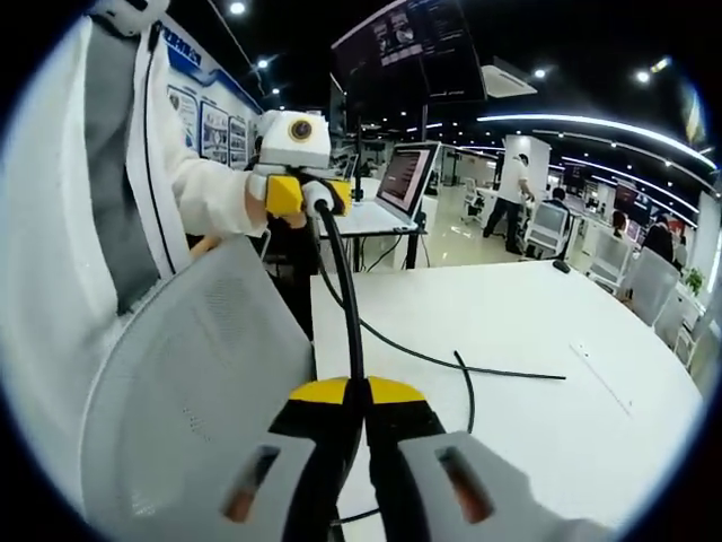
From the camera's point of view, is the open laptop at (404, 178) or the spot at pixel (438, 337) farther away?
the open laptop at (404, 178)
For the log: distance between the spot at pixel (423, 313) and the open laptop at (404, 178)?
~17 inches
Out of the spot at pixel (222, 194) and the spot at pixel (503, 116), which one is the farther away?
the spot at pixel (503, 116)
what is distance of the spot at pixel (467, 124) to the camera
~178 inches
